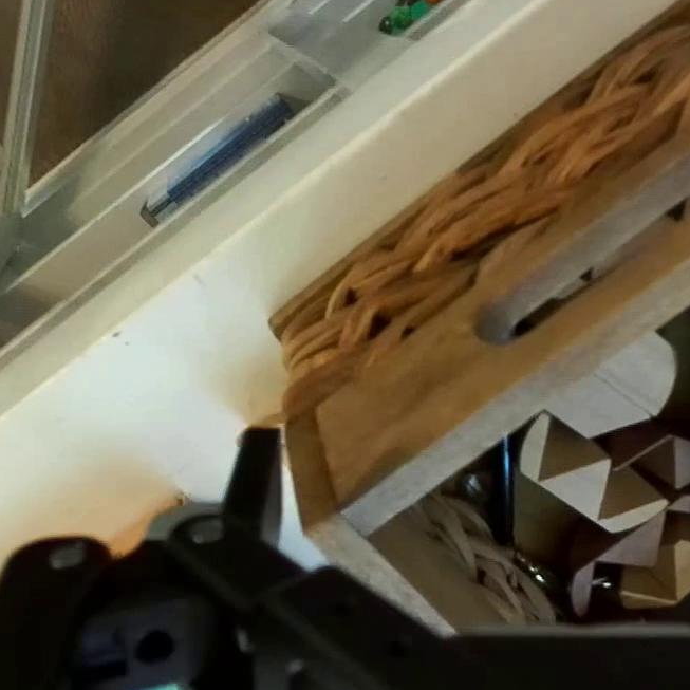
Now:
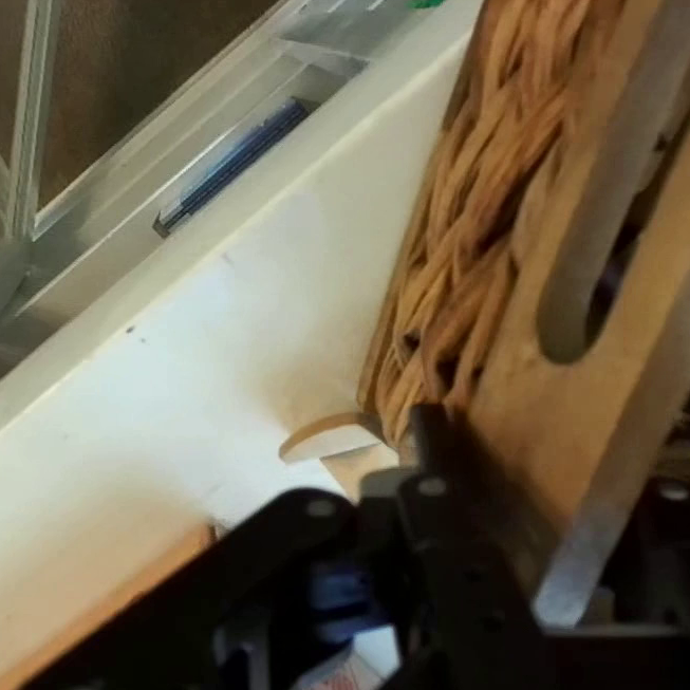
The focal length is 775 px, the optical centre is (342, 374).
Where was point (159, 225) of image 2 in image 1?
[146, 212]
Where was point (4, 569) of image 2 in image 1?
[4, 528]
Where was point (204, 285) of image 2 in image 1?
[179, 300]
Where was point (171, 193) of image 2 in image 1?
[159, 181]
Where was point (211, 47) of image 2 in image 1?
[204, 33]
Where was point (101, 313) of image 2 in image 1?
[93, 316]
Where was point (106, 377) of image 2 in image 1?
[95, 372]
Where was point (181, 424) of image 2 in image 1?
[157, 412]
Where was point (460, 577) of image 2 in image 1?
on the gripper
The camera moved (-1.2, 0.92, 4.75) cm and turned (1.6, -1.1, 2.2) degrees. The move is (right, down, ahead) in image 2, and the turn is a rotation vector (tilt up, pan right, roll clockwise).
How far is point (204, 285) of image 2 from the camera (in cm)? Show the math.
Match in image 1: (179, 300)
Lens distortion: small
Corrected for the turn = (179, 300) rotated by (-1.6, 1.1, -2.2) degrees = (193, 328)
Disparity in y = 328 - 285 = 43 px
Pixels from centre = 328 - 374 = -46 px
Depth = (focal length * move down - pixels from centre * move ahead) / disparity = (775 * 0.92 - (-46) * 4.75) / 43 = (713 - (-218.5)) / 43 = 931.5 / 43 = 21.7 cm
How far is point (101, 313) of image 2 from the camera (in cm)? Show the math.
Match in image 1: (93, 316)
Lens distortion: small
Corrected for the turn = (93, 316) rotated by (-1.6, 1.1, -2.2) degrees = (108, 347)
Disparity in y = 347 - 313 = 34 px
Pixels from centre = 347 - 374 = -27 px
Depth = (focal length * move down - pixels from centre * move ahead) / disparity = (775 * 0.92 - (-27) * 4.75) / 34 = (713 - (-128.25)) / 34 = 841.25 / 34 = 24.7 cm
